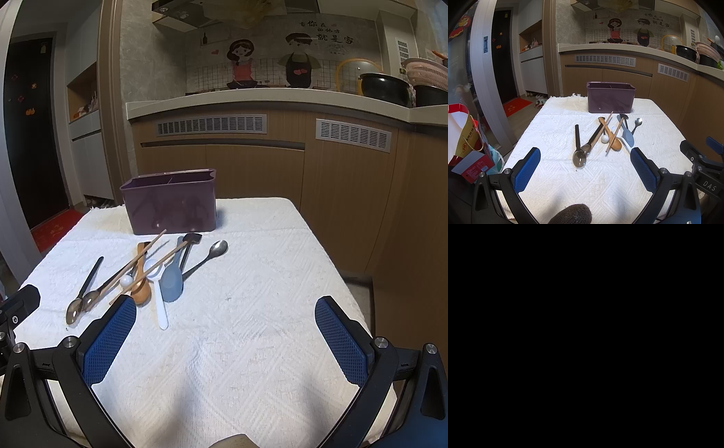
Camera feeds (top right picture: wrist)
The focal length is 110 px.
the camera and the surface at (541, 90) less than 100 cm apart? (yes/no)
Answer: No
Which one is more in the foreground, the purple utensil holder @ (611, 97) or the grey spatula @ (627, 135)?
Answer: grey spatula
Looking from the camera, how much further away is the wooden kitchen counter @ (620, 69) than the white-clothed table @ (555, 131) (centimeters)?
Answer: 46.9
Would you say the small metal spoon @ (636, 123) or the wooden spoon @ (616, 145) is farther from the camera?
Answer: small metal spoon
